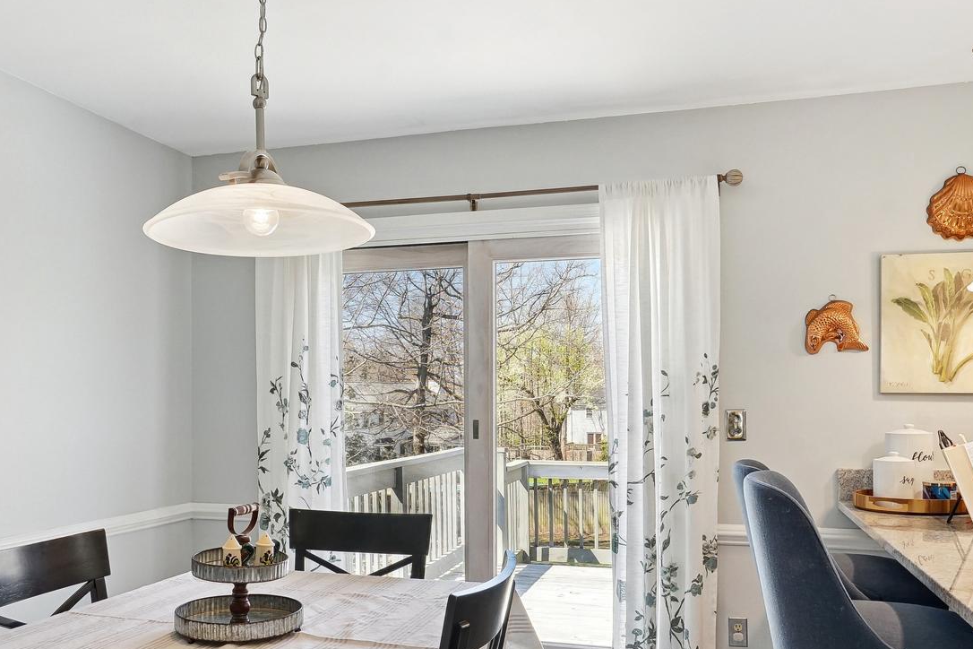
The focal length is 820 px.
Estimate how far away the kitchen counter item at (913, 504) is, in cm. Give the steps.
Edges: (851, 498), (962, 510)
True span ~ 38.9 cm
Apparent span = sqrt((962 - 851)**2 + (510 - 498)**2) = 112 px
Depth = focal length * true span / apparent span = 820 * 38.9 / 112 = 284.8 cm
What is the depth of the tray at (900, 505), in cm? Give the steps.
Edges: (851, 498), (963, 510)
True span ~ 39.3 cm
Apparent span = sqrt((963 - 851)**2 + (510 - 498)**2) = 113 px
Depth = focal length * true span / apparent span = 820 * 39.3 / 113 = 285.2 cm
